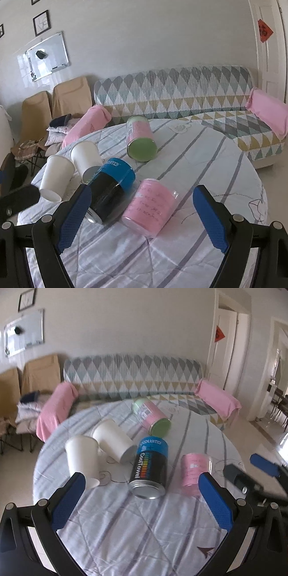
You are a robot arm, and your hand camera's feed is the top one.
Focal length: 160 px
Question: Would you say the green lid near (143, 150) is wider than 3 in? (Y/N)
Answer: N

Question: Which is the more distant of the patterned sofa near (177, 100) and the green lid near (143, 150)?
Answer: the patterned sofa

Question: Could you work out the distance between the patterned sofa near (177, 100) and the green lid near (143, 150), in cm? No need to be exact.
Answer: 109 cm

